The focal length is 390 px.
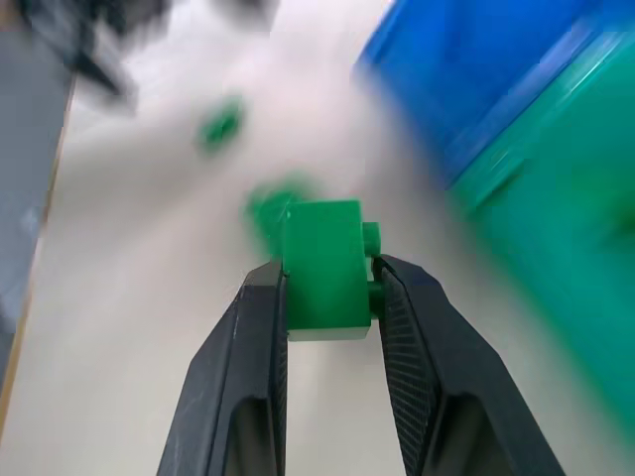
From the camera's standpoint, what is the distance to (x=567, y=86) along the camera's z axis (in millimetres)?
125

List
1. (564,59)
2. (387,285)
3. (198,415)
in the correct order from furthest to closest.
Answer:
(564,59) > (387,285) > (198,415)

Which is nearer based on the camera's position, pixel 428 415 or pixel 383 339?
pixel 428 415

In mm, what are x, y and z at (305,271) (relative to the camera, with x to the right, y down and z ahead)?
(-2, 8, 91)

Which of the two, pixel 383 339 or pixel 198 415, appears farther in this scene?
pixel 383 339

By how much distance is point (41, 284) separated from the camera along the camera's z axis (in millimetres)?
205

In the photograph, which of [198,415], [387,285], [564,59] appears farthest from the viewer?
[564,59]

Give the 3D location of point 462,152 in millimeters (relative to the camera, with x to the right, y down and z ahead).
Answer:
(59, -33, 153)

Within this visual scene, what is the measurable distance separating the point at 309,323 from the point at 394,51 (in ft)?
0.59

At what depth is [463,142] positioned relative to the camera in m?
0.15

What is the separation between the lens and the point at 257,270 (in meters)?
0.09

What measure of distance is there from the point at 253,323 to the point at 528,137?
0.12 m

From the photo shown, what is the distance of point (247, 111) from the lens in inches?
10.67

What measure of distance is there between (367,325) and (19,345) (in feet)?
0.58

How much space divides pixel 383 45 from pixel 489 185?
11.2 cm

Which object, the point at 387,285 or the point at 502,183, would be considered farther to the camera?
the point at 502,183

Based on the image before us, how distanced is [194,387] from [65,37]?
0.613 feet

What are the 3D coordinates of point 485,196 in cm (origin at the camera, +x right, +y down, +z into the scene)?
(6.4, -1.5, 14.4)

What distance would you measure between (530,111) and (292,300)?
0.11 meters

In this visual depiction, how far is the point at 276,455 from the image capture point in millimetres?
64

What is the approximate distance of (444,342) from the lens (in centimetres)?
6.4

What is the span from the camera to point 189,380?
0.06 meters

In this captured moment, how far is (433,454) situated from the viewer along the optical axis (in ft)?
0.21
